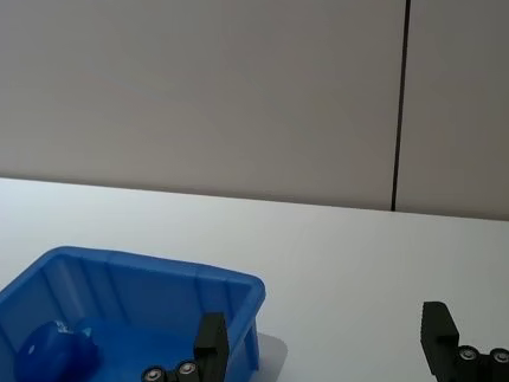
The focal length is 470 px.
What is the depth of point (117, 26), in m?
0.474
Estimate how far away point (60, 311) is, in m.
0.364
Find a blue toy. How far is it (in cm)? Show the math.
Location: (56, 356)
Opposite edges: (37, 329), (68, 381)
Apparent size = sqrt((68 - 37)**2 + (381 - 329)**2) = 61 px
True size ~ 4.2 cm
Distance = focal length * true size / apparent size = 470 * 4.2 / 61 = 32.4 cm
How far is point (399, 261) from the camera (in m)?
0.444
